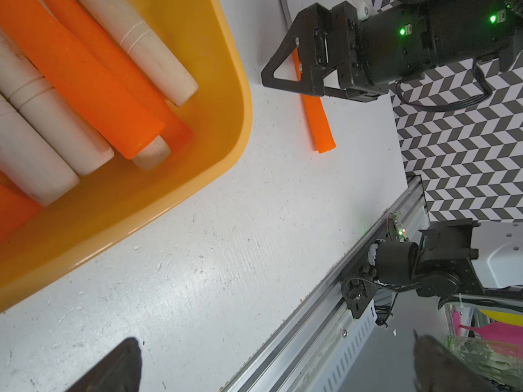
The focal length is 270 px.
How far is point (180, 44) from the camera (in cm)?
19.3
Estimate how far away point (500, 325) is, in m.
0.625
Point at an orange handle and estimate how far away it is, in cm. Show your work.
Position in the image: (53, 48)
Opposite edges: (19, 47), (51, 15)
Apparent size = √((51 − 19)² + (47 − 15)²) = 45 px
True size ≈ 2.2 cm
Distance from the camera = focal length × true size / apparent size = 270 × 2.2 / 45 = 13.2 cm
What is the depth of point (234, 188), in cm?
27.4
